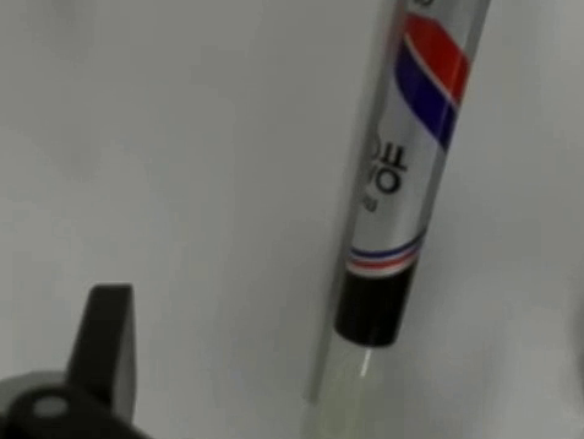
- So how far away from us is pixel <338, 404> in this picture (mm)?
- 215 millimeters
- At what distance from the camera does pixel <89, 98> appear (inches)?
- 7.8 inches
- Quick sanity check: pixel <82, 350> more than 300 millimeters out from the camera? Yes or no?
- No
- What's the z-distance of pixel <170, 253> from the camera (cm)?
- 21.2 centimeters
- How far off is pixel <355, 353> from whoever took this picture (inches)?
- 8.2 inches
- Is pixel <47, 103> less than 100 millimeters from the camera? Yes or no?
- No
